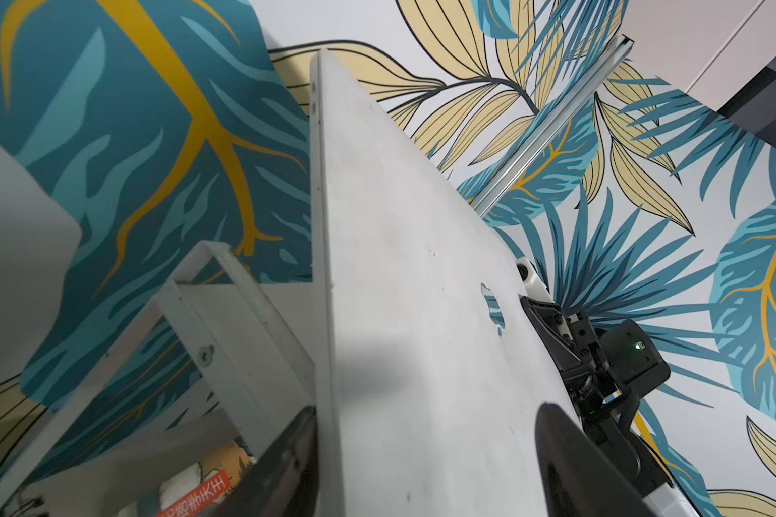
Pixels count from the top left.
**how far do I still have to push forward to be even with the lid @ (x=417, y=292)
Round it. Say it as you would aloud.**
Six centimetres.

